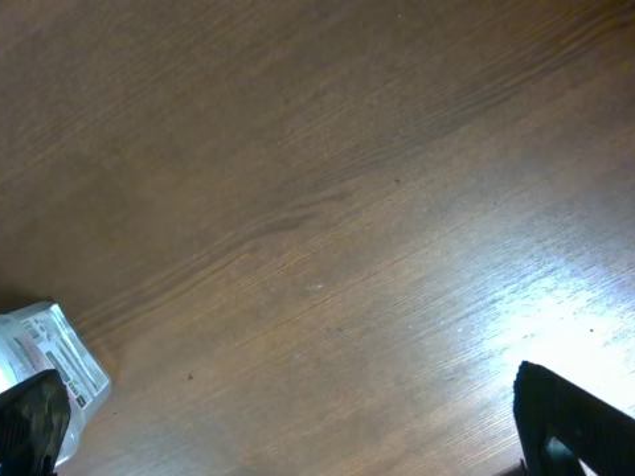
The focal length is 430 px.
The estimated depth of the point at column 298, row 19 from the camera is 36.8 cm.
The depth of the point at column 479, row 340 is 41.0 cm.
The point at column 125, row 195 appears at a camera distance of 38.1 cm.
The distance between the lens and the point at column 118, row 228 is 38.5 cm.
